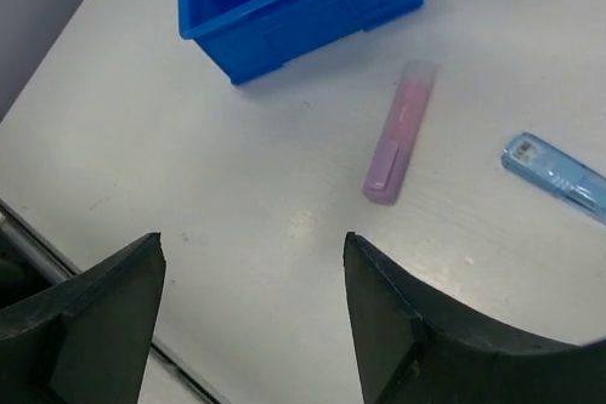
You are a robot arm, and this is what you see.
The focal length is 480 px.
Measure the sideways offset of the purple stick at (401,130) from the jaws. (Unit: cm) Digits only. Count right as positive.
10.2
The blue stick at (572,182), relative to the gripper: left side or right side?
right
